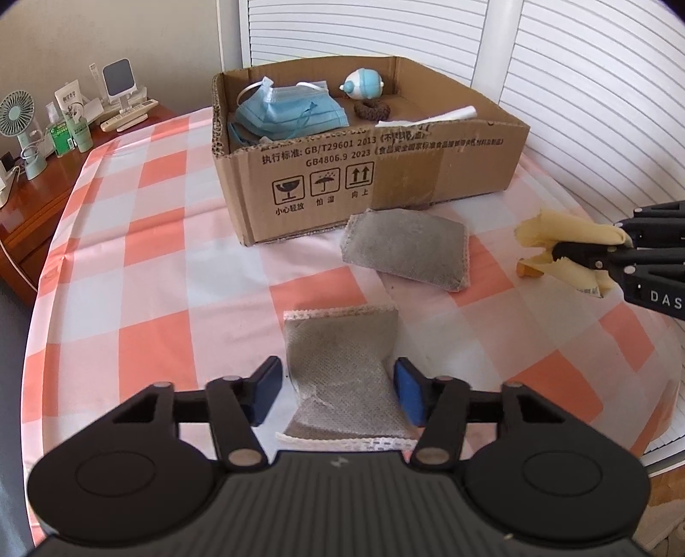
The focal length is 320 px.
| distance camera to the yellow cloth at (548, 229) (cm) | 15.8 |
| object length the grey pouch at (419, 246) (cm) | 9.1 |
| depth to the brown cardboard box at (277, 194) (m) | 0.193 |
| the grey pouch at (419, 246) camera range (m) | 0.208 |
